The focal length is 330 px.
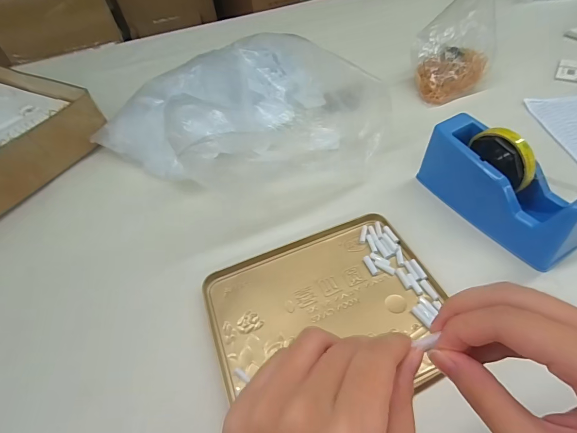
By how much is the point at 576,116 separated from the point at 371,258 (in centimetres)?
47.6

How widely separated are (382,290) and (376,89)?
0.301 meters

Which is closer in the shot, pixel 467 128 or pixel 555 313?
pixel 555 313

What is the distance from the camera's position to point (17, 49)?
1478mm

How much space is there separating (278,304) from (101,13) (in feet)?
5.808

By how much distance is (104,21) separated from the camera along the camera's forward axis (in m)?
1.593

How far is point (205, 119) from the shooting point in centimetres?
45.5

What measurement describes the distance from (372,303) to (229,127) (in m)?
0.297

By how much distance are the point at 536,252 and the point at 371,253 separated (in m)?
0.188

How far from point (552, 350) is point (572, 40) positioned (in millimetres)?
939

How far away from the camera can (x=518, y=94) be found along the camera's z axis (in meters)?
0.619

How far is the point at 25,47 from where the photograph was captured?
4.919ft

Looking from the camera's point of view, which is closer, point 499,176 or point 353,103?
point 499,176

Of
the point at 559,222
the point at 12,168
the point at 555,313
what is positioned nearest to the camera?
the point at 555,313

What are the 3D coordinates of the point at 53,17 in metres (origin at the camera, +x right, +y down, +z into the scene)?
(-1.008, -0.856, 1.499)

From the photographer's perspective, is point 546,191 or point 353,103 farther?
point 353,103

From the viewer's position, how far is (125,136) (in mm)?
593

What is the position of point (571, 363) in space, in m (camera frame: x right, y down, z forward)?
(0.102, 0.053, 0.114)

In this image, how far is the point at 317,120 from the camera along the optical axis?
0.592 m

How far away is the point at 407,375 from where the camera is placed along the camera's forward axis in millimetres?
150

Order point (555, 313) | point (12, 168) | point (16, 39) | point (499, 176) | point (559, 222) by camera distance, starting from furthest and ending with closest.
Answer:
point (16, 39)
point (12, 168)
point (499, 176)
point (559, 222)
point (555, 313)

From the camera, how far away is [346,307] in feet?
1.233

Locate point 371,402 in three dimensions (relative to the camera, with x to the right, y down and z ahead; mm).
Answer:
(29, 64, 114)
